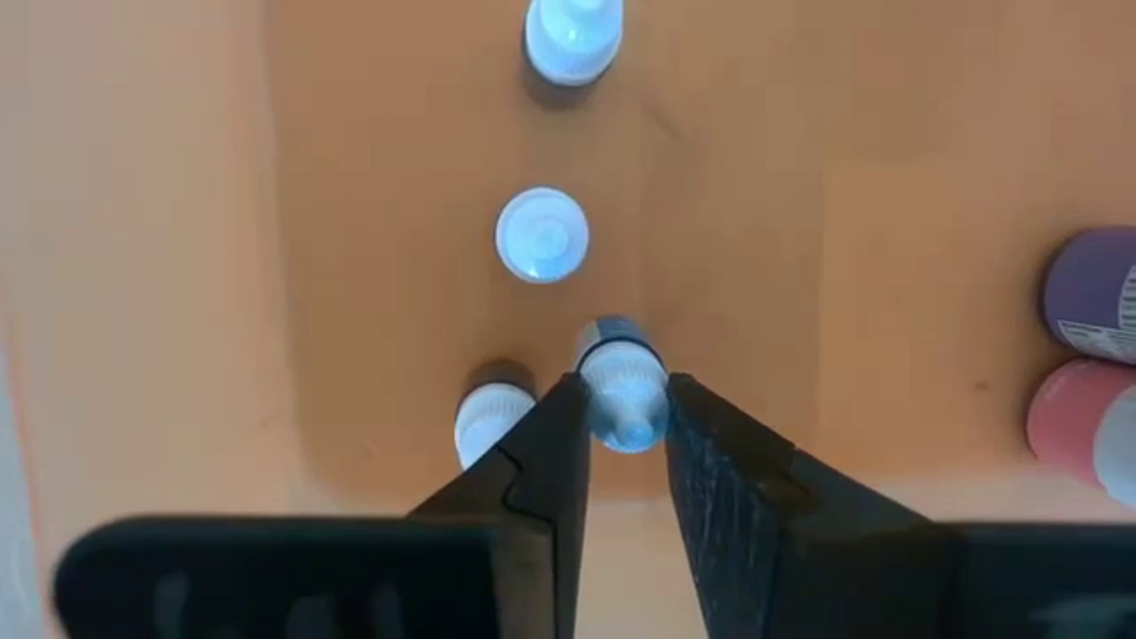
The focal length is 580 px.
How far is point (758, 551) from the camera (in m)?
0.067
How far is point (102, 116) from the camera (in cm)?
13.0
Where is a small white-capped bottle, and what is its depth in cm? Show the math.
Position in the image: (622, 370)
Edge pixels: (591, 391), (666, 375)
Size in pixels = √((666 − 591)² + (391 − 375)²) = 77 px
True size ≈ 1.4 cm
Depth = focal length × true size ÷ size in pixels = 580 × 1.4 ÷ 77 = 10.5 cm
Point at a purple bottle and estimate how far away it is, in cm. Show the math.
Position in the image: (1090, 281)
Edge pixels: (1088, 231), (1088, 354)
Size in pixels = 354 − 231 = 123 px
True size ≈ 3.3 cm
Depth = focal length × true size ÷ size in pixels = 580 × 3.3 ÷ 123 = 15.6 cm
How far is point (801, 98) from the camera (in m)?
0.146
